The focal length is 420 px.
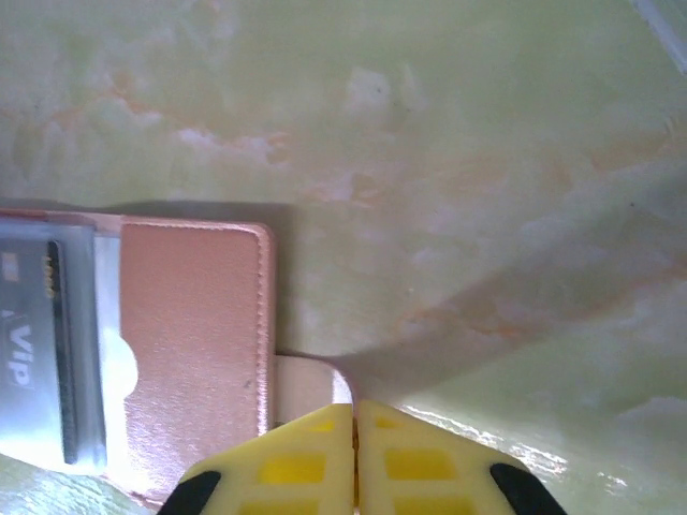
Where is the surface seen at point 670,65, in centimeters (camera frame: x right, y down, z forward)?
(7.2, -4.3, 9.2)

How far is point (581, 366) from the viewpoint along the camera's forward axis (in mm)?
104

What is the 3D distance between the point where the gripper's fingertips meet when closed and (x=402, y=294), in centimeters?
3.9

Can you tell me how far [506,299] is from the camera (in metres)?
0.109

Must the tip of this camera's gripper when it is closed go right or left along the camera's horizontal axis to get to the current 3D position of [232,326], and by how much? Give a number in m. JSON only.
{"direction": "left", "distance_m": 0.037}

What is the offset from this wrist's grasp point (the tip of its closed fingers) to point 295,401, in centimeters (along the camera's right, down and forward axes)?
(-1.8, 0.9, 3.9)

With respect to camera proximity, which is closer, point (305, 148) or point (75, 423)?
point (305, 148)

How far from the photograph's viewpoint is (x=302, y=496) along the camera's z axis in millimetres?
58

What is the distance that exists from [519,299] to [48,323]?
16.0 centimetres

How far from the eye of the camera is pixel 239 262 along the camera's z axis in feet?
0.416

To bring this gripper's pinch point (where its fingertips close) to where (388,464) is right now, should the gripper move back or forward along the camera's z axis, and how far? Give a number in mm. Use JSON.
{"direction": "back", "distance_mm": 25}

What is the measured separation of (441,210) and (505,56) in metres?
0.041

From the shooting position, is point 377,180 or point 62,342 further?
point 62,342

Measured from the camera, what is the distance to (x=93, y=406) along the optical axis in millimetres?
151

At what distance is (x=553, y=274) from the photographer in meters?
0.104

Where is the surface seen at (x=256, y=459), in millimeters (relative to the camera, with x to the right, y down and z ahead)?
(-15, 33, 68)

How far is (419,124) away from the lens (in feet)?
0.367

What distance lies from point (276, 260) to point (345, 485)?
0.080 metres

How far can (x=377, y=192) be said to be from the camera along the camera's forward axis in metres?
0.118

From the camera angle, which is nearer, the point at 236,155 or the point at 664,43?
the point at 664,43

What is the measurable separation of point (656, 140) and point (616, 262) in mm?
29

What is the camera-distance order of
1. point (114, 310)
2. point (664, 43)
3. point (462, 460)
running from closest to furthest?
point (462, 460), point (664, 43), point (114, 310)

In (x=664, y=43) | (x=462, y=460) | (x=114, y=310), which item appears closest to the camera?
(x=462, y=460)

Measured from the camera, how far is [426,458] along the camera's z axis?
71 millimetres

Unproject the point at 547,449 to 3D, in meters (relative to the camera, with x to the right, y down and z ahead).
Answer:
(0.053, 0.050, 0.108)

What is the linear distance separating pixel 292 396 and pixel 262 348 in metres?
0.019
